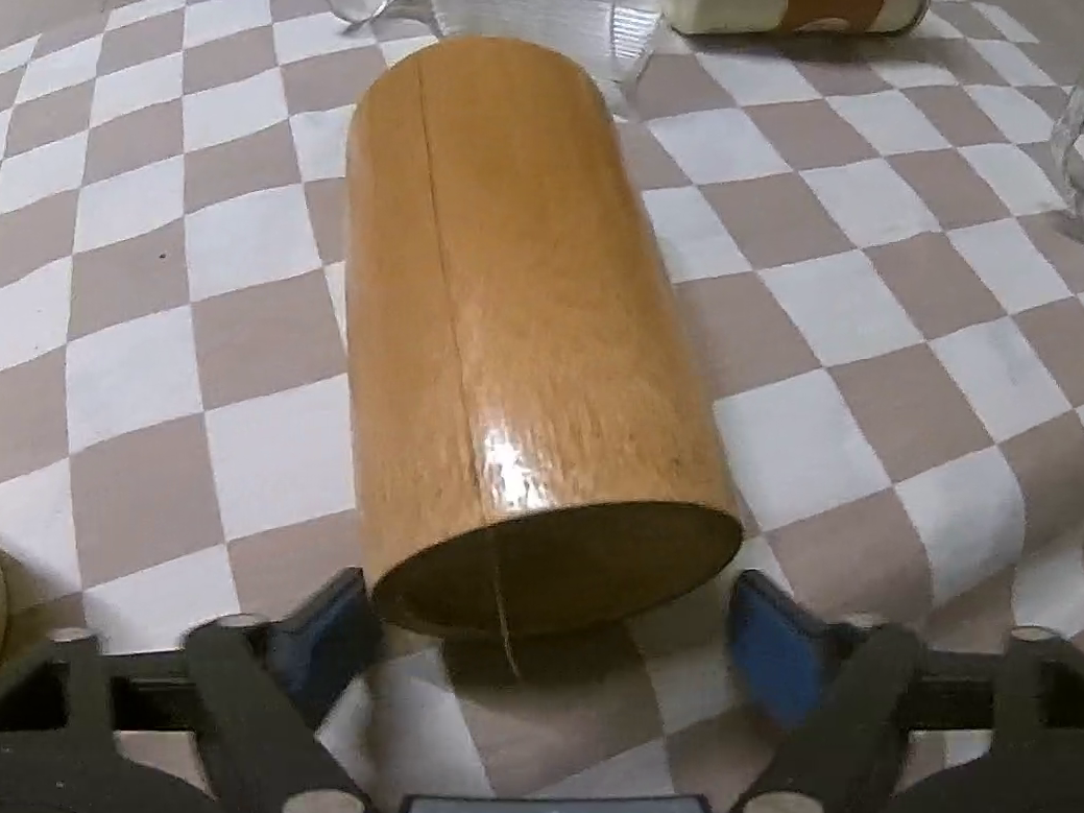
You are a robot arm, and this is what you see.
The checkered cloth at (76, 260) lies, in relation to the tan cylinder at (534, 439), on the left side of it in the image.
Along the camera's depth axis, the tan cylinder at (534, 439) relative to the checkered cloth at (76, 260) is closer.
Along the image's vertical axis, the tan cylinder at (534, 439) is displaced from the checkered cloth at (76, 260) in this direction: down.
